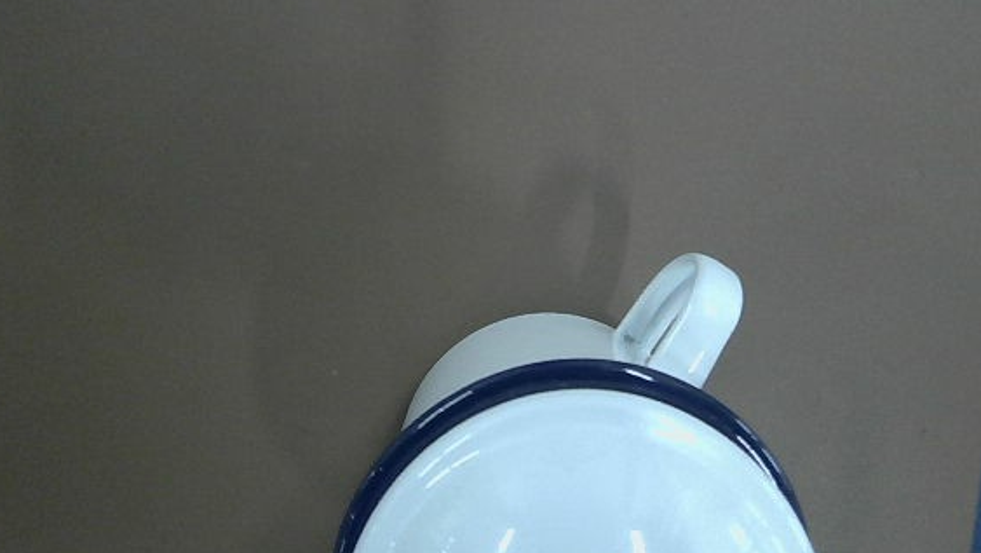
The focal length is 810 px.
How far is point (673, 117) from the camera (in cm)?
28.3
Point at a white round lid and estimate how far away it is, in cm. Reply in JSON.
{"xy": [567, 512], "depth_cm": 15.2}
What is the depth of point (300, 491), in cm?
27.9
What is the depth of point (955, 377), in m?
0.286
